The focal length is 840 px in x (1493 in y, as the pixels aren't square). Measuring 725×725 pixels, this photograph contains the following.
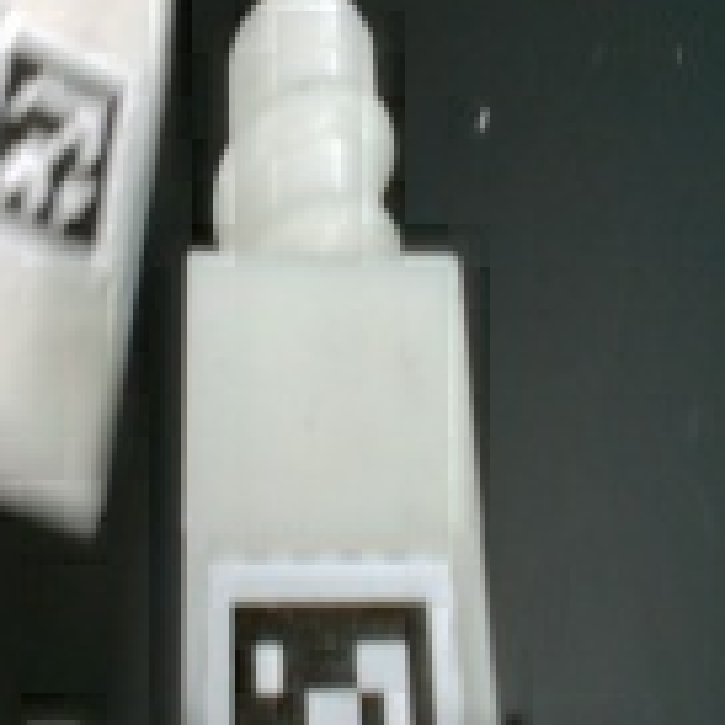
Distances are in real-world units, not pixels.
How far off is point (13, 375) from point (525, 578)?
0.366 ft

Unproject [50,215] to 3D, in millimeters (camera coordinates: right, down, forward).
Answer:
(-53, -14, 140)

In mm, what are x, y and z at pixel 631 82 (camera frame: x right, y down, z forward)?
(68, -40, 220)

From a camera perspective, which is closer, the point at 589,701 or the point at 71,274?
the point at 71,274

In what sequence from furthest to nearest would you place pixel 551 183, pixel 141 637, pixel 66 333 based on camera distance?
1. pixel 551 183
2. pixel 141 637
3. pixel 66 333

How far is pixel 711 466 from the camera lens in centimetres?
20.9

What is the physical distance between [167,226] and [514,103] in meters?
0.087

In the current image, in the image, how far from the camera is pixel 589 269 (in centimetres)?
20.8

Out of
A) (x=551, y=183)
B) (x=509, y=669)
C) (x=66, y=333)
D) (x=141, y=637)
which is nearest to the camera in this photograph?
(x=66, y=333)

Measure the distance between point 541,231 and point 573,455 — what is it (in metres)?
0.031

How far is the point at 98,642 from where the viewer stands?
0.160 metres

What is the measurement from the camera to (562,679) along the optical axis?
0.189 metres

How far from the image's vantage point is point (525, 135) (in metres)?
0.208

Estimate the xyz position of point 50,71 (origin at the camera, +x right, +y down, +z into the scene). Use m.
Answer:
(-0.055, -0.029, 0.144)

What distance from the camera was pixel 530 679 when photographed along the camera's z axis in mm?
187

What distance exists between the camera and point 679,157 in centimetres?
22.1

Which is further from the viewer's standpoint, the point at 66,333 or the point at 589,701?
the point at 589,701

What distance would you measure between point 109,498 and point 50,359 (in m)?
0.033

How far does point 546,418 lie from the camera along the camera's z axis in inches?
7.79

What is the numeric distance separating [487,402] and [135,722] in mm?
86

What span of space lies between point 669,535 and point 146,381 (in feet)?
0.397

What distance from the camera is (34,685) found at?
0.156 m
